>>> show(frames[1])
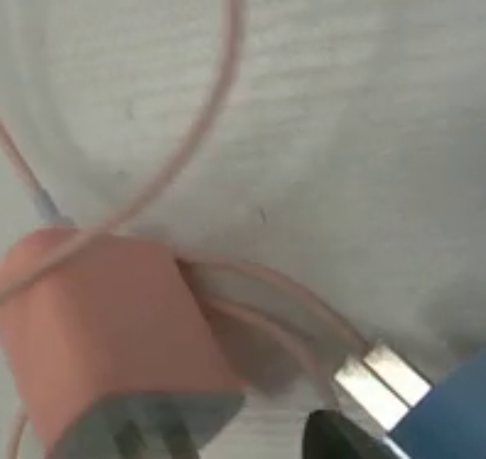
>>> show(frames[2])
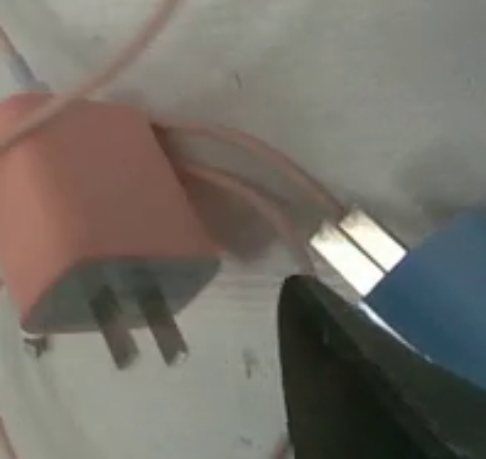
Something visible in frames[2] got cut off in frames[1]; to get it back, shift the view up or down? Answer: down
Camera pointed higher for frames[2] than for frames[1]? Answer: no
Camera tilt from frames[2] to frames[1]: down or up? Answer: up
